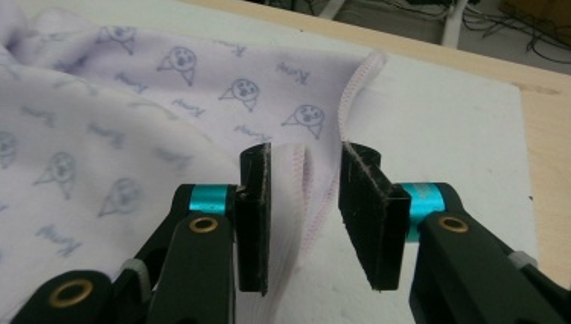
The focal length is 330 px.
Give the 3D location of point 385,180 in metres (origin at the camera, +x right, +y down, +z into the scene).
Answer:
(0.024, 0.004, 0.081)

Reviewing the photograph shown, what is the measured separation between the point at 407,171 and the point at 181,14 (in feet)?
0.878

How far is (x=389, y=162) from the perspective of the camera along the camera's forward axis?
0.217m

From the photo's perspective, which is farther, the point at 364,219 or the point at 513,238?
the point at 513,238

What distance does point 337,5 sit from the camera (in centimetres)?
171.5

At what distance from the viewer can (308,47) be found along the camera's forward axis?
30.0cm

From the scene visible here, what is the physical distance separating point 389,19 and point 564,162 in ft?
5.685

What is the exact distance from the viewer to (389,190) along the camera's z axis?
77 mm

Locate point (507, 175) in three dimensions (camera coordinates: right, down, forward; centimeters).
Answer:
(14.2, 0.9, 21.6)

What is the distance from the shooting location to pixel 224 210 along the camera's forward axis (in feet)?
0.247

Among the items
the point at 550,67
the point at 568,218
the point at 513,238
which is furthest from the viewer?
the point at 550,67

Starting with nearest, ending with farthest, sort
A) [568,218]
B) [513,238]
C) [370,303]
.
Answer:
[370,303] → [513,238] → [568,218]

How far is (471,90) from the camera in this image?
27.5 centimetres

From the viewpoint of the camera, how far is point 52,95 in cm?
18.3

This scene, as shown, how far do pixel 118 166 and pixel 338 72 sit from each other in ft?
0.543

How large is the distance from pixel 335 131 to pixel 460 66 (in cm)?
18.6

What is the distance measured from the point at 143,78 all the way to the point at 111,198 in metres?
0.114

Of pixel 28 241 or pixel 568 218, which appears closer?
pixel 28 241

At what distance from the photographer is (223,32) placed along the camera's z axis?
1.020 feet

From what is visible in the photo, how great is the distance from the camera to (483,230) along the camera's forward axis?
0.223ft

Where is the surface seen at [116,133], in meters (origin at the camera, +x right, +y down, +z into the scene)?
(-0.092, -0.016, 0.177)

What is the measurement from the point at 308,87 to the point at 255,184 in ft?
0.606

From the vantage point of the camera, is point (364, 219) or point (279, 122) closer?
point (364, 219)
